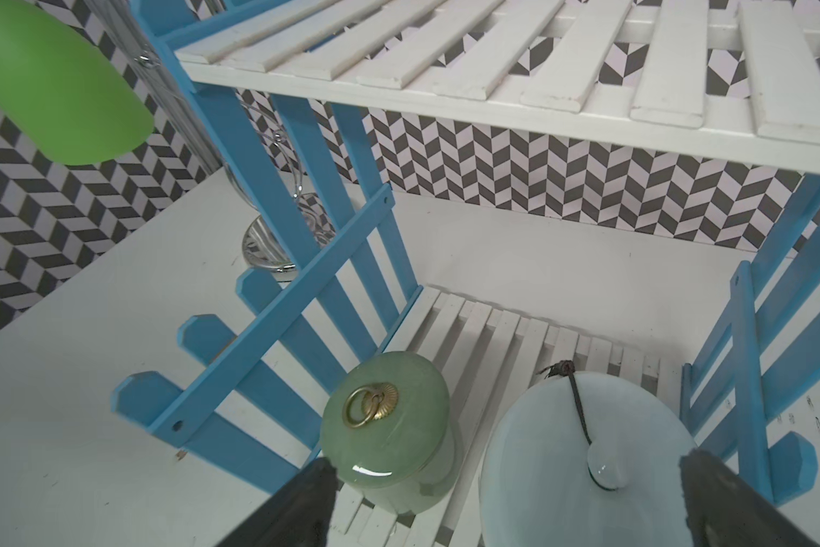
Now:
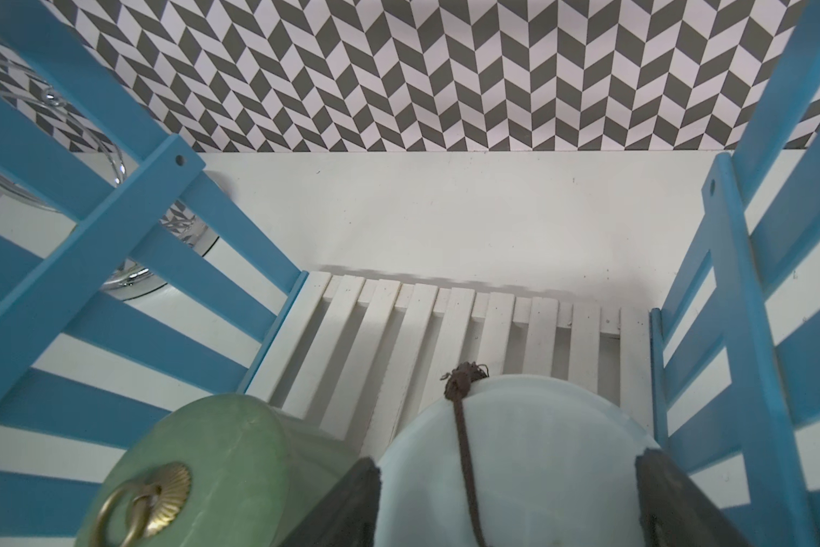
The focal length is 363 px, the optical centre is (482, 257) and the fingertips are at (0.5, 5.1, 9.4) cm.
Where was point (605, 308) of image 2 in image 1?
[647, 356]
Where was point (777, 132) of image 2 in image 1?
[782, 249]
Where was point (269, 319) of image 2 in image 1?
[395, 316]
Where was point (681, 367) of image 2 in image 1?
[702, 405]
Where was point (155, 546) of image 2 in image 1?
[380, 425]
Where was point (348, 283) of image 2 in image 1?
[452, 300]
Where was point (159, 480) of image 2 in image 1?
[381, 390]
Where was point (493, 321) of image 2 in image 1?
[561, 349]
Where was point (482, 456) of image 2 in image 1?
[586, 403]
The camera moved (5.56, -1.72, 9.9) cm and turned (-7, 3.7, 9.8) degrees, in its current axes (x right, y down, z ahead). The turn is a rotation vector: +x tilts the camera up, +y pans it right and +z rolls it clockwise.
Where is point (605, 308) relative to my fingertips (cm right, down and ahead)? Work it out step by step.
Match in image 1: (647, 356)
Lens distortion: small, but non-square pixels can throw off triangulation
Depth ≈ 27.1 cm
Right of the camera ≈ 9.2 cm
Down from the camera ≈ 3.5 cm
From the fingertips = (right, down, depth) - fingertips = (9.2, 3.5, 27.1) - (0.5, 5.1, 9.4) = (8.7, -1.6, 17.7) cm
Between the fingers? no
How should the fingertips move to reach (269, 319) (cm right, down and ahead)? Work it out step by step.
Match in image 1: (395, 316)
Lens distortion: small
Corrected for the turn = (395, 316) rotated by (7, -3.7, -9.8) degrees = (379, 288)
Parallax in x = 379 - 269 = 110 px
Pixels from centre = 379 - 482 = -103 px
Depth = (focal length * move right - pixels from centre * move ahead) / parallax = (363 * 5.56 - (-103) * 9.9) / 110 = (2018.28 - (-1019.7)) / 110 = 3037.98 / 110 = 27.6 cm
Right of the camera ≈ -16.3 cm
Down from the camera ≈ 4.4 cm
From the fingertips = (right, down, depth) - fingertips = (-16.3, 4.4, 27.6) - (0.5, 5.1, 9.4) = (-16.8, -0.7, 18.2) cm
Between the fingers? no
